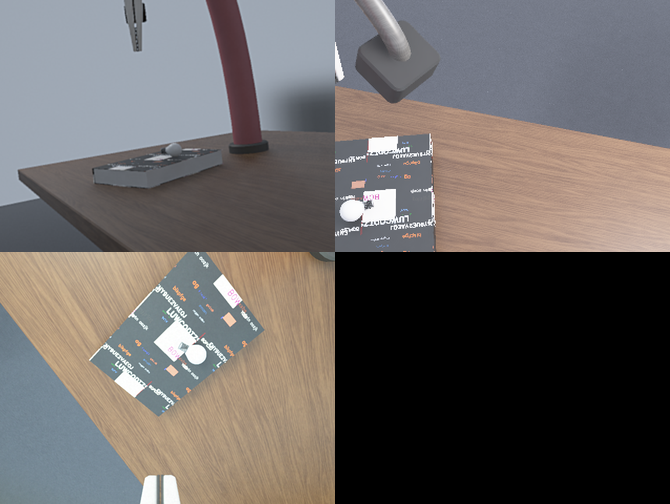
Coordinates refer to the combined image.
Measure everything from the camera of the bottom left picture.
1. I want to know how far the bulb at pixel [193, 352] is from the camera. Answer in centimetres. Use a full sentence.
The distance between the lens and the bulb at pixel [193, 352] is 27 centimetres.
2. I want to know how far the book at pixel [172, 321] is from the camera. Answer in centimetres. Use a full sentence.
The distance between the lens and the book at pixel [172, 321] is 28 centimetres.
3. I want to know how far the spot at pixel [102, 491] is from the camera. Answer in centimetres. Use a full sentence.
The distance between the lens and the spot at pixel [102, 491] is 185 centimetres.
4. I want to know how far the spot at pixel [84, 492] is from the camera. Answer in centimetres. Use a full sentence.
The distance between the lens and the spot at pixel [84, 492] is 185 centimetres.
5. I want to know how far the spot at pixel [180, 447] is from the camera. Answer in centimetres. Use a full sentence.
The distance between the lens and the spot at pixel [180, 447] is 42 centimetres.
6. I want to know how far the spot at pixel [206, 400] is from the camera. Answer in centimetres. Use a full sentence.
The distance between the lens and the spot at pixel [206, 400] is 37 centimetres.
